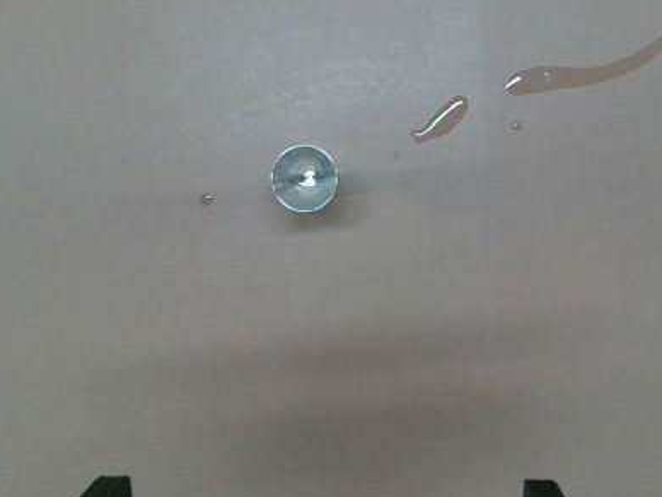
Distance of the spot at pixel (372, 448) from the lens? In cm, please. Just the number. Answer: 61.7
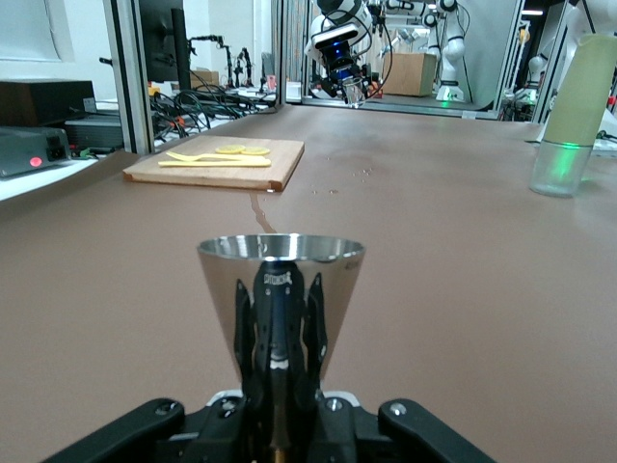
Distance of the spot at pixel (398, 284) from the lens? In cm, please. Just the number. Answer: 32.8
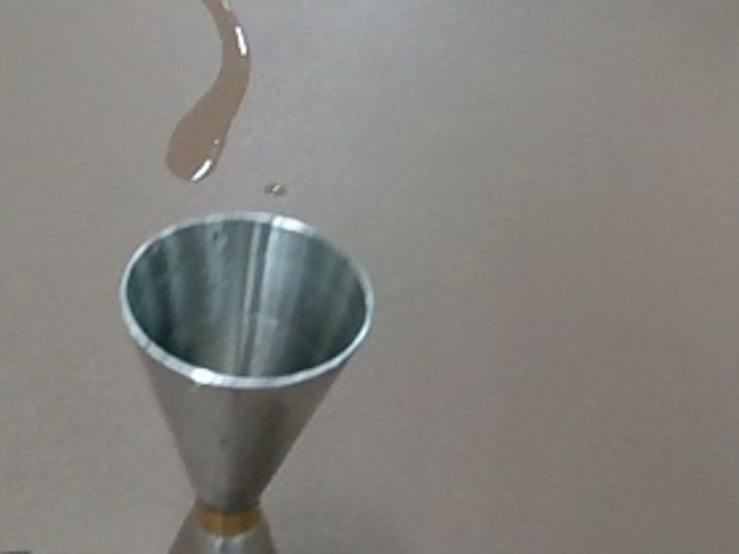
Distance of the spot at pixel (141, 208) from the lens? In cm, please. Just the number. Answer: 39.3
